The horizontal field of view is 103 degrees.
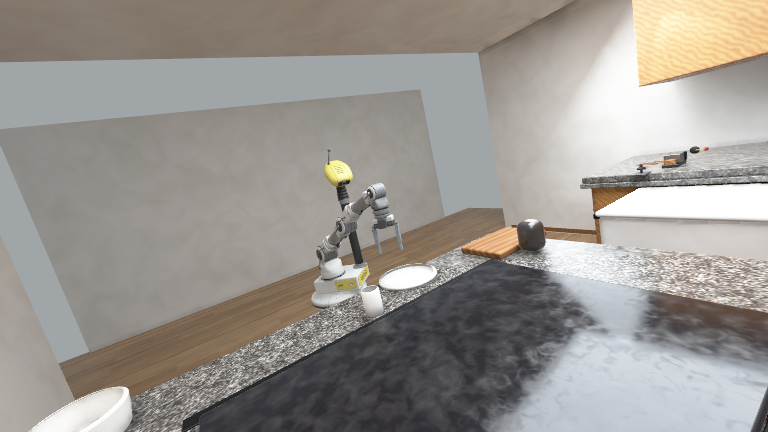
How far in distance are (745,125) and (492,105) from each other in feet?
8.469

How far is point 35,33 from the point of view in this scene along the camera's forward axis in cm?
190.2

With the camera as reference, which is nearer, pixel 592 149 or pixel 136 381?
pixel 136 381

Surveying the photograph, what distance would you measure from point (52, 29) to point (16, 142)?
8.376 feet

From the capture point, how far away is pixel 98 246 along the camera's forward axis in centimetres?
379.9

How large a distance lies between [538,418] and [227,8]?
2702mm

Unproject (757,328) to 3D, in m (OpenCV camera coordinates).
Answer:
(0.792, 0.239, 0.654)

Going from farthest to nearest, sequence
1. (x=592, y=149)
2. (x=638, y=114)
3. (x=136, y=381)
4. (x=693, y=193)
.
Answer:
(x=592, y=149)
(x=638, y=114)
(x=136, y=381)
(x=693, y=193)

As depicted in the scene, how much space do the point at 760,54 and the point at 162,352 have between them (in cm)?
562.5

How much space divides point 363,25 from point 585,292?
282.9 centimetres

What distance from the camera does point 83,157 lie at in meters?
3.702

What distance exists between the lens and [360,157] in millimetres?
5628

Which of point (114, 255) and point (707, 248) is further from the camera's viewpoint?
point (114, 255)

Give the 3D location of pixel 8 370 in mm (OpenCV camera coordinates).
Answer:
(-2213, 911, 1817)

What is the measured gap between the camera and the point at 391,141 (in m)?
5.963

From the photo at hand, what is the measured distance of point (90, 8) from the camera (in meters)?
1.794

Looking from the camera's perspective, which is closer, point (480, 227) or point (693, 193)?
point (693, 193)

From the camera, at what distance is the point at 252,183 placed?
4691 millimetres

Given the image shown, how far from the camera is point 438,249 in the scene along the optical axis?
15.400 ft

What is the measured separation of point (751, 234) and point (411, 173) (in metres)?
4.953

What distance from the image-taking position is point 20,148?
11.262 feet

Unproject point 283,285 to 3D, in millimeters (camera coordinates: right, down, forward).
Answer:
(-1519, 1051, 4659)

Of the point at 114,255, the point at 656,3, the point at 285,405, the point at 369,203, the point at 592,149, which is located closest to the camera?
the point at 285,405
